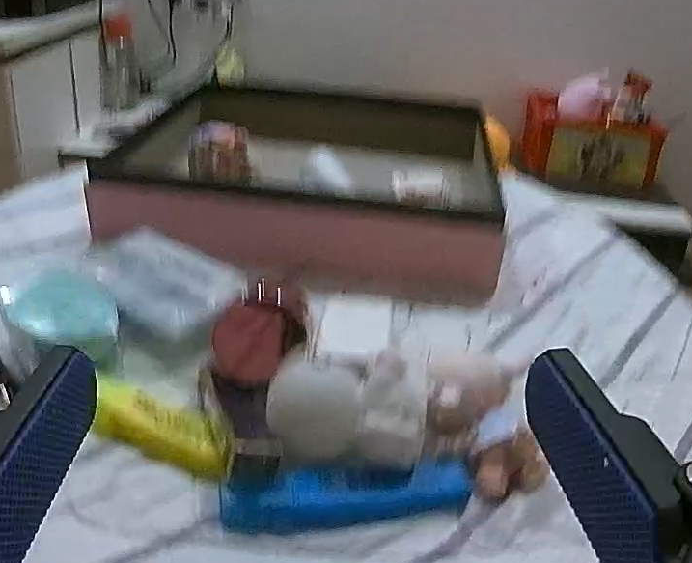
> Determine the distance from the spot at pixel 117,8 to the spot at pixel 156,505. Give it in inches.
59.1 inches
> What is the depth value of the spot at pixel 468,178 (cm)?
50.9 centimeters
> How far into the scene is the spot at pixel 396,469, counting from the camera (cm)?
24.0 centimeters
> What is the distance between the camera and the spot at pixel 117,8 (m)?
1.373 meters
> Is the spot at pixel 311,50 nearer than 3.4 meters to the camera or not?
Yes
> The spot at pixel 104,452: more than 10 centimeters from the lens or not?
Yes
